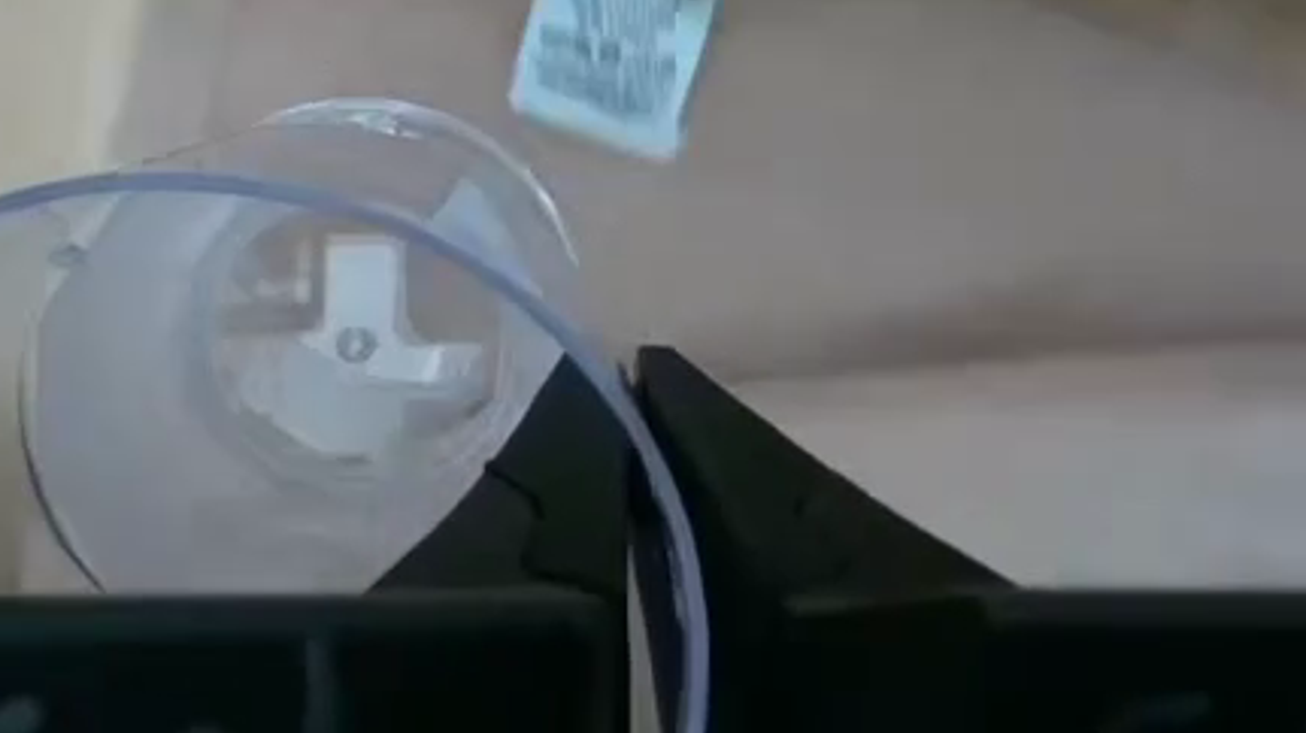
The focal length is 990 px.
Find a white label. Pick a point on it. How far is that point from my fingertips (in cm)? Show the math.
Where the fingertips would meet: at (629, 398), depth ≈ 11.0 cm
White label: at (616, 34), depth ≈ 14.6 cm
Forward = object depth - fingertip depth = 14.6 - 11.0 = 3.6 cm
Right of the fingertips ≈ 0.2 cm
Down from the fingertips ≈ -4.8 cm
Straight-line distance = √(forward² + right² + down²) = √(3.6² + 0.2² + (-4.8)²) = 6.0 cm
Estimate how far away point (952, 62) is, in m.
0.15
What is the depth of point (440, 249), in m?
0.14
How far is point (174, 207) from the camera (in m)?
0.13
